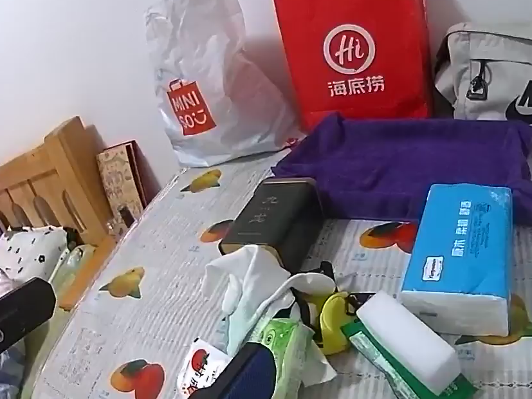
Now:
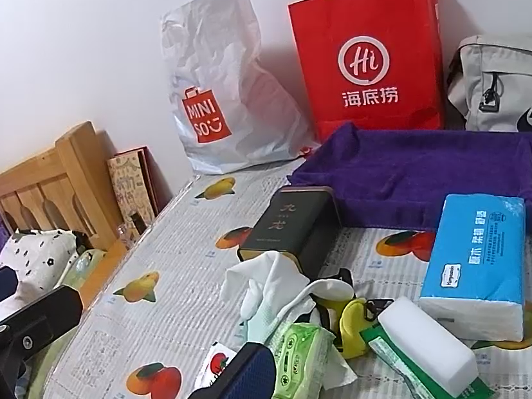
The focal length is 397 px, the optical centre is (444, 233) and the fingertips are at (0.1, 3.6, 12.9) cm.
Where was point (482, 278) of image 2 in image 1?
[465, 271]
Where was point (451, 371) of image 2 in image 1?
[432, 368]
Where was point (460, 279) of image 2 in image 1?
[442, 272]
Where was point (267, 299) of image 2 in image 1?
[247, 294]
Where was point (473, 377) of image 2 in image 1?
[456, 373]
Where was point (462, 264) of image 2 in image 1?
[444, 257]
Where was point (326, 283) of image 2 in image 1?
[306, 277]
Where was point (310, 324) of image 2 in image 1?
[289, 319]
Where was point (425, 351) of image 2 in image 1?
[406, 347]
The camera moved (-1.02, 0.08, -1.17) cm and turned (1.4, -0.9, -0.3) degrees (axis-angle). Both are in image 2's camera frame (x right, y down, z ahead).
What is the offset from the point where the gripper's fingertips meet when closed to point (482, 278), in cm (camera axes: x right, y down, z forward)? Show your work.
In image 1: (465, 271)
Lens distortion: small
With the camera's turn undone = (465, 271) rotated by (-1.4, 0.9, 0.3) degrees = (471, 281)
Disparity in x = 471 − 482 = -11 px
Pixels from centre = 471 − 444 = 27 px
Depth = (focal length × move right − pixels from centre × move ahead) / disparity = (397 × (-1.02) − 27 × (-1.17)) / (-11) = (-404.94 − (-31.59)) / (-11) = -373.35 / (-11) = 33.9 cm
Right of the camera = (x − centre x) × depth / focal length = (482 − 444) × 33.9 / 397 = 3.2 cm
Down from the camera = (y − centre y) × depth / focal length = (278 − 233) × 33.9 / 397 = 3.8 cm
Offset = (right, down, depth) − fingertips = (3.2, 3.8, 33.9) − (0.1, 3.6, 12.9) = (3.1, 0.2, 21.0) cm
If I closed now, would that point be between the fingertips? no
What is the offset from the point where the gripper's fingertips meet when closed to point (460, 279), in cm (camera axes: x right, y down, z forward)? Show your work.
In image 1: (442, 272)
Lens distortion: small
With the camera's turn undone = (442, 272) rotated by (-1.4, 0.9, 0.3) degrees = (448, 282)
Disparity in x = 448 − 460 = -12 px
Pixels from centre = 448 − 444 = 4 px
Depth = (focal length × move right − pixels from centre × move ahead) / disparity = (397 × (-1.02) − 4 × (-1.17)) / (-12) = (-404.94 − (-4.68)) / (-12) = -400.26 / (-12) = 33.4 cm
Right of the camera = (x − centre x) × depth / focal length = (460 − 444) × 33.4 / 397 = 1.3 cm
Down from the camera = (y − centre y) × depth / focal length = (279 − 233) × 33.4 / 397 = 3.9 cm
Offset = (right, down, depth) − fingertips = (1.3, 3.9, 33.4) − (0.1, 3.6, 12.9) = (1.2, 0.3, 20.5) cm
If I closed now, would that point be between the fingertips? no
